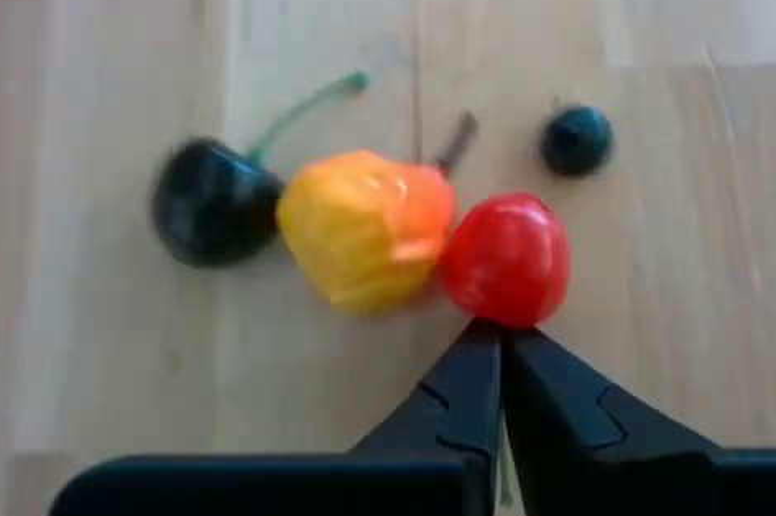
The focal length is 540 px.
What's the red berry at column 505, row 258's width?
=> 2.5 cm, roughly.
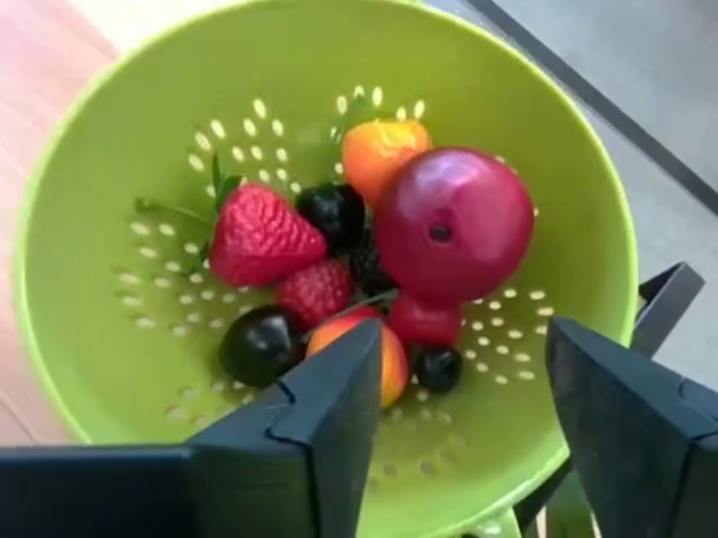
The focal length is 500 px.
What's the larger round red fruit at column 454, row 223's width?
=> 4.7 cm, roughly.
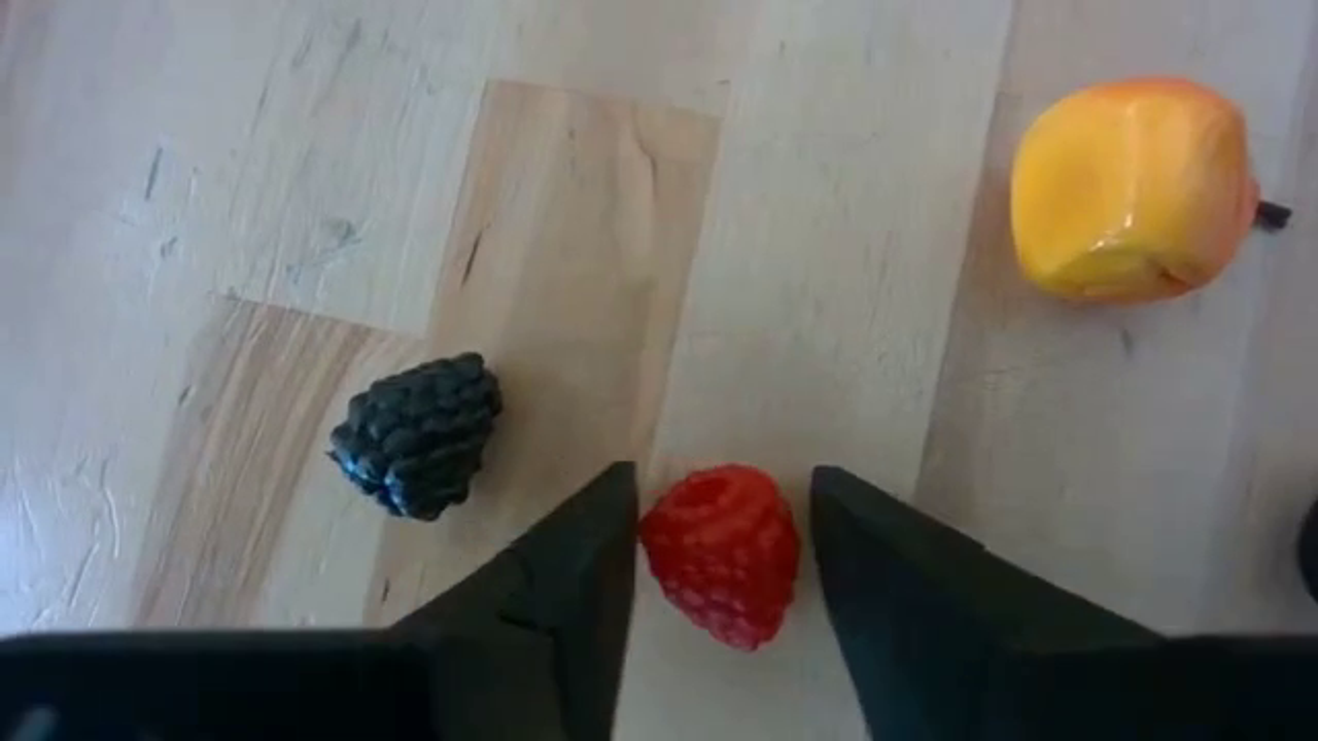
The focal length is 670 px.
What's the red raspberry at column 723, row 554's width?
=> 2.2 cm, roughly.
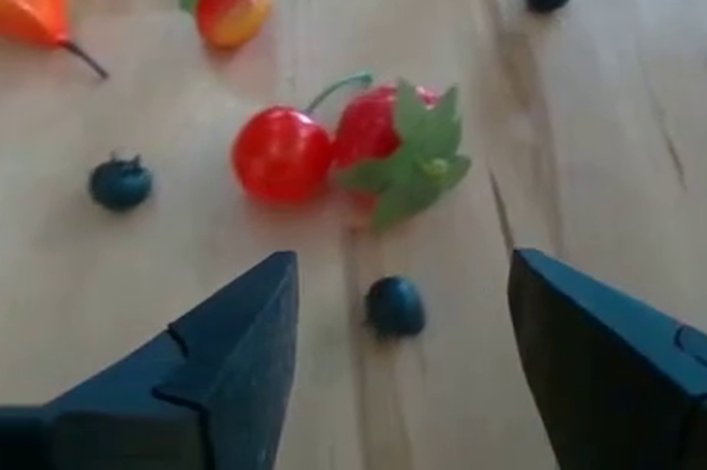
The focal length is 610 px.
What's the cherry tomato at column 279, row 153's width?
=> 2.5 cm, roughly.
